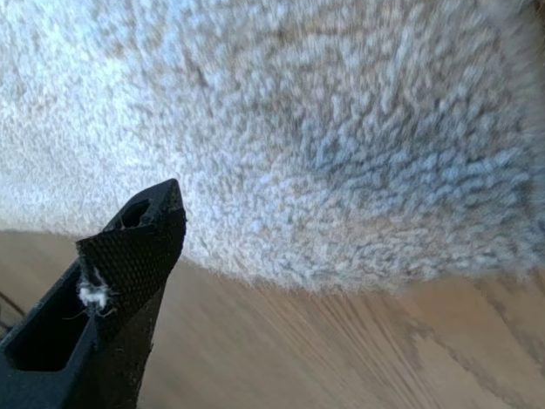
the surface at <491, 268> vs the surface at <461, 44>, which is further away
The surface at <491, 268>
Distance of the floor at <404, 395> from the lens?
~11.1 inches
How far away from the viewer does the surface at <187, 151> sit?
~7.8 inches
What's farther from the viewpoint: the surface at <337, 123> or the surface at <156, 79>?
The surface at <156, 79>
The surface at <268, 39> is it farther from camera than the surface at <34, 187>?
Nope
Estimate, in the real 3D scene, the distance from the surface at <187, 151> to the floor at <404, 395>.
~6.8 inches
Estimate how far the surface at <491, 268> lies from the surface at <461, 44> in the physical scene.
~3.0 inches
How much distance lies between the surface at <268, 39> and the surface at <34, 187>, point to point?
~9.1 inches
